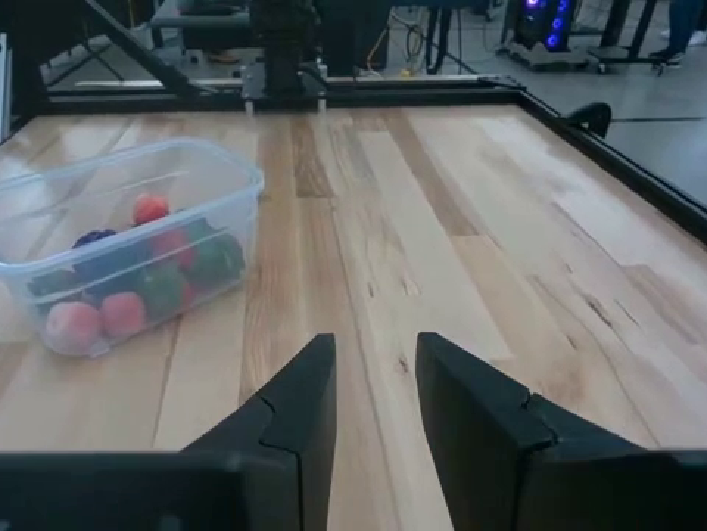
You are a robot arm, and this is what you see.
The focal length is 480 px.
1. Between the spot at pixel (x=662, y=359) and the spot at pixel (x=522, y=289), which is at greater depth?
The spot at pixel (x=522, y=289)
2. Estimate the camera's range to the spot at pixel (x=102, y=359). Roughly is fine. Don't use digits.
Thirty centimetres
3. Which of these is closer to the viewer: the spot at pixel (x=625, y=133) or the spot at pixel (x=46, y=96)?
The spot at pixel (x=46, y=96)
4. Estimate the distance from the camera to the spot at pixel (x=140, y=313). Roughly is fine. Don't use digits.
Thirty centimetres
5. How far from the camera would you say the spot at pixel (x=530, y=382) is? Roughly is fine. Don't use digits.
Thirty centimetres
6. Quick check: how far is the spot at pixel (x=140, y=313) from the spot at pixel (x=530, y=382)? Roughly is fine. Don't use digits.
Twenty-five centimetres
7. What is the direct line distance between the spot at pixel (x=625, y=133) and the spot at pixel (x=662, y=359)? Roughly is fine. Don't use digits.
Three hundred thirty-two centimetres
